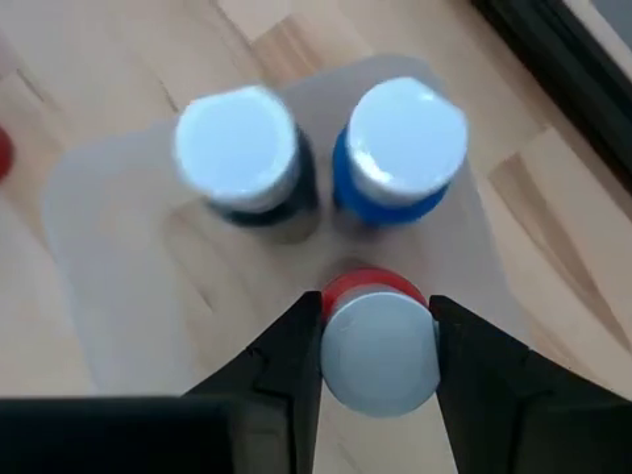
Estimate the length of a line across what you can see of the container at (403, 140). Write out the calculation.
Real span ≈ 3.7 cm
Edge pixels: (400, 78), (400, 224)
Span in pixels = 224 - 78 = 146 px
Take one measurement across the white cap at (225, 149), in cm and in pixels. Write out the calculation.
Real span ≈ 2.7 cm
Edge pixels: (174, 152), (296, 146)
Span in pixels = sqrt((296 - 174)^2 + (152 - 146)^2) = 122 px
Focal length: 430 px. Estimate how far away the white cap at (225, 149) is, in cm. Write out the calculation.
Depth = focal length * real span / span in pixels = 430 * 2.7 / 122 = 9.5 cm
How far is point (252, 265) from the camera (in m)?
0.194
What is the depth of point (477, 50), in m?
0.203
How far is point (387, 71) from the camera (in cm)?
20.2
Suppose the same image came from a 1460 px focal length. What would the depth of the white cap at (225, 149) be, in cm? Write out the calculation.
Depth = focal length * real span / span in pixels = 1460 * 2.7 / 122 = 32.3 cm
